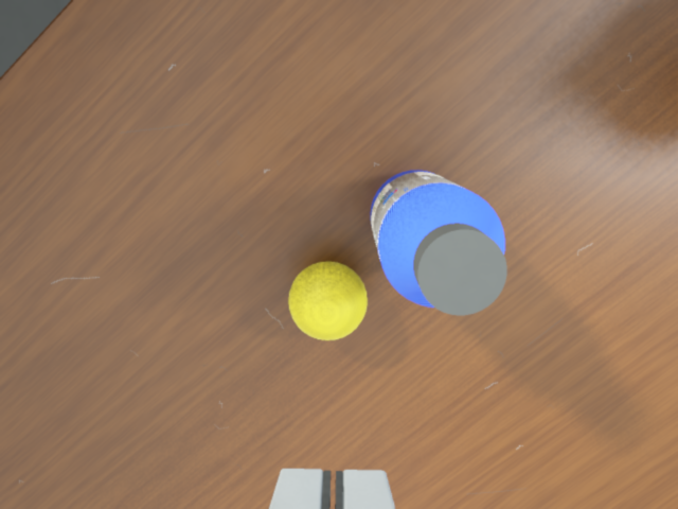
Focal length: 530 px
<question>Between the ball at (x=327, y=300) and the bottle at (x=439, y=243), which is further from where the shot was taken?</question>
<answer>The ball.</answer>
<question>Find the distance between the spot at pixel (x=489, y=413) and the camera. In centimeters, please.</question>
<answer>32.7 centimeters.</answer>
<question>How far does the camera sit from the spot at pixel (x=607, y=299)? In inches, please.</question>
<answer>12.2 inches.</answer>
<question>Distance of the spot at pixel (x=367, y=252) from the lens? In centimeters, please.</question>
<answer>30.5 centimeters.</answer>
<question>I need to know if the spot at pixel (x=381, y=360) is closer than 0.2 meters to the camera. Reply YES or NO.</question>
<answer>NO.</answer>
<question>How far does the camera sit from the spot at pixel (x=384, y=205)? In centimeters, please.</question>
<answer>24.3 centimeters.</answer>
